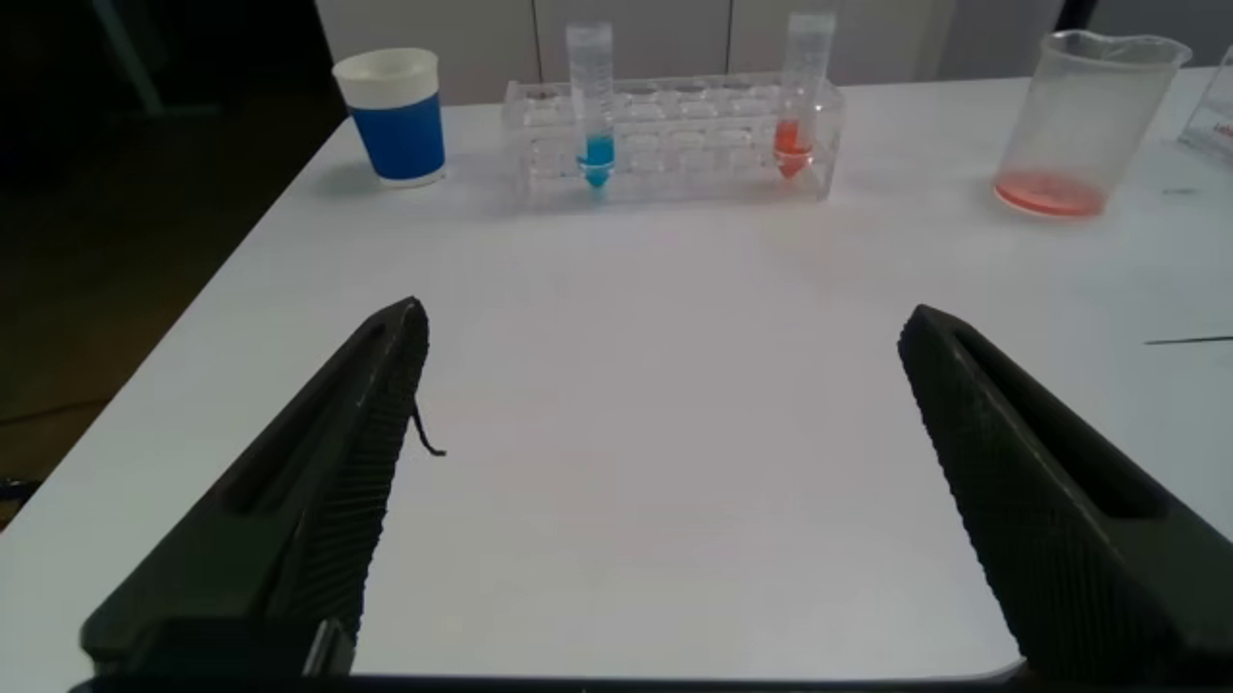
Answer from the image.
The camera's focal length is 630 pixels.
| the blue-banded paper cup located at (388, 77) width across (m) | 0.063 |
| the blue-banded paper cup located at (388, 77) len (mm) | 103 |
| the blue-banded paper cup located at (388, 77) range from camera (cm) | 44.1 |
